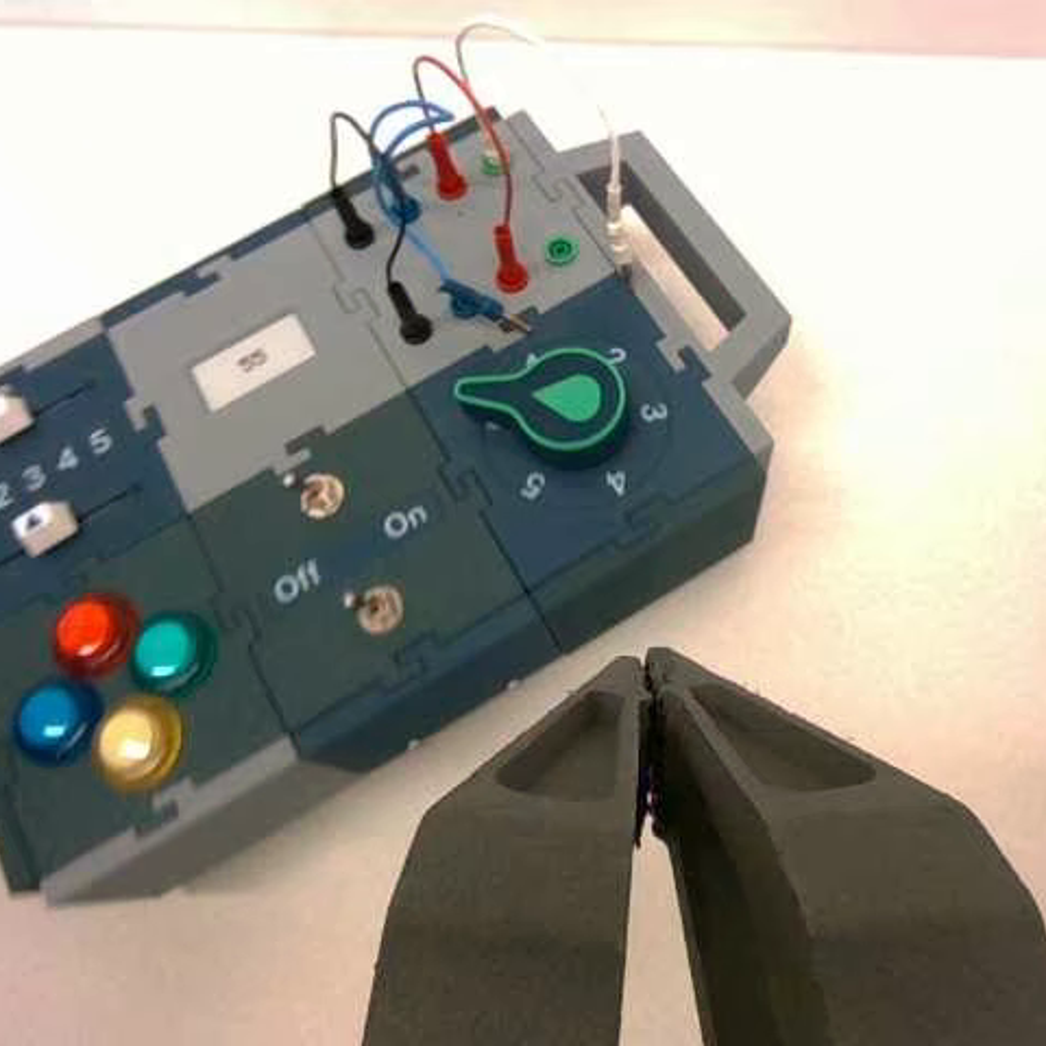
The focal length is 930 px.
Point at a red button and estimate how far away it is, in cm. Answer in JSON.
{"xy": [92, 626], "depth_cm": 34.1}
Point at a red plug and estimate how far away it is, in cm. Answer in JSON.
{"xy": [452, 184], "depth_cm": 40.0}
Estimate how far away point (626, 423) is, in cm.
34.9
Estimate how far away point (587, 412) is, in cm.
33.7
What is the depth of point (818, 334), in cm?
45.9
